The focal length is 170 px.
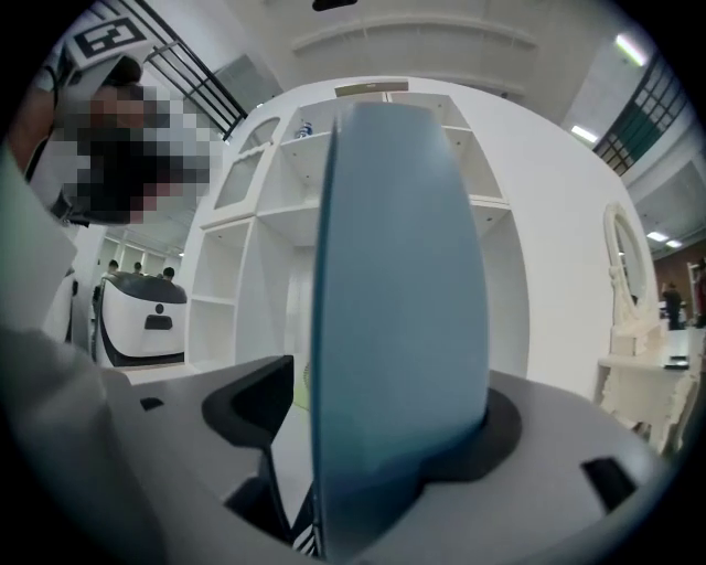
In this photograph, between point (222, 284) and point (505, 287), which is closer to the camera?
point (505, 287)

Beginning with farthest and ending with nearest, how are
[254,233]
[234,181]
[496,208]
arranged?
[234,181]
[254,233]
[496,208]

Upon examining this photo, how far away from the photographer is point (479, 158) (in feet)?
1.209

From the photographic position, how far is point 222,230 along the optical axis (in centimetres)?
46.1

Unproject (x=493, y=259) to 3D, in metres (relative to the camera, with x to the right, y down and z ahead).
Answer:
(0.404, -0.060, 0.398)

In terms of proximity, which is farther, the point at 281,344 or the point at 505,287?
the point at 281,344

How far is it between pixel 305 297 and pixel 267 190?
1.338 ft

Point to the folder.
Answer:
[397,297]

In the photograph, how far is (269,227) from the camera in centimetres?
48.6

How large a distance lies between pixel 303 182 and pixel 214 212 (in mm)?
400

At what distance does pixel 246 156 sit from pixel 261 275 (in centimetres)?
50.5

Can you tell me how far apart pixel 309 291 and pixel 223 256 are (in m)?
0.377

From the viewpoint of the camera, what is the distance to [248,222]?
0.428 m

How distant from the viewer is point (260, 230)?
0.449 metres

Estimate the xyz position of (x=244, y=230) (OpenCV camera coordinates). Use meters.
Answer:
(-0.354, -0.163, 0.470)

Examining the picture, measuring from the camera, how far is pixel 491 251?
16.02 inches

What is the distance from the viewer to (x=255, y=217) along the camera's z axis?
0.423m

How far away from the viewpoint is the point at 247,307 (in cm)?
40.3
